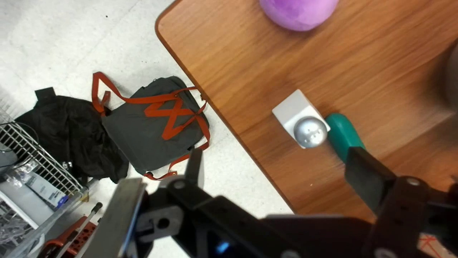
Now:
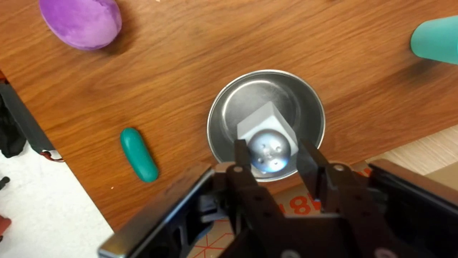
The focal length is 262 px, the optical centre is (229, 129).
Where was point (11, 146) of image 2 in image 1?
[118, 172]
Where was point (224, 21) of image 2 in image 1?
out of view
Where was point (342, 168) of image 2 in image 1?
on the gripper
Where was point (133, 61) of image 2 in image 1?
[335, 37]
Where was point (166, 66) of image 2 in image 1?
[373, 34]
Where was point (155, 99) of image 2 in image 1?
[360, 76]
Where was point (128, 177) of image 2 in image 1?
[328, 171]
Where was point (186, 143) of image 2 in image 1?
[396, 120]
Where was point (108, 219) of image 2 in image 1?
hidden
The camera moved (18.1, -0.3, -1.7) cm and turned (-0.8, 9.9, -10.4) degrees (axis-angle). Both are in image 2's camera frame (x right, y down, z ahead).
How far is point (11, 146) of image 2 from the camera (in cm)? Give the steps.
Match in image 1: (118, 172)
Lens distortion: small
With the camera's turn undone = (118, 172) rotated by (0.8, -9.9, 10.4) degrees = (54, 145)
Disparity in x = 54 - 11 = 43 px
Pixels from centre = 54 - 229 = -175 px
Depth = (focal length × move right - pixels from centre × move ahead) / disparity = (262 × 18.1 - (-175) × (-1.7)) / 43 = (4742.2 - 297.5) / 43 = 4444.7 / 43 = 103.4 cm
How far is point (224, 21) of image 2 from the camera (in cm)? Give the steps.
Match in image 1: out of view, so can't triangulate
Depth ≈ 28.2 cm
